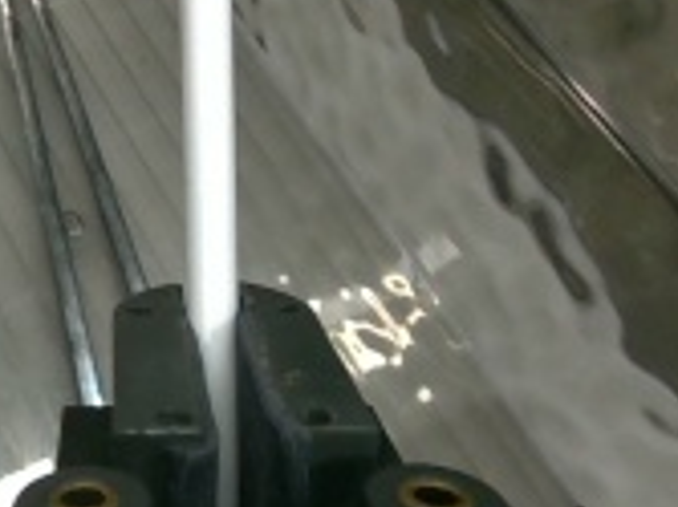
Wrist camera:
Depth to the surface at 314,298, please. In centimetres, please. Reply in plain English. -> Relative to the camera, the surface at 314,298 sits at a depth of 22 cm.
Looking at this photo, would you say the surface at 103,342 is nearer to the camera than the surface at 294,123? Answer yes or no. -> Yes.
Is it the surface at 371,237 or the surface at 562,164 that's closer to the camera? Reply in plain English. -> Depth-wise, of the surface at 371,237 and the surface at 562,164, the nearer is the surface at 562,164.
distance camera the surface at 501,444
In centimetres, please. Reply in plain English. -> The camera's distance to the surface at 501,444 comes out to 22 cm.
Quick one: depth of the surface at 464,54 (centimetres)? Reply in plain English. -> From where the picture was taken, the surface at 464,54 is about 19 cm away.
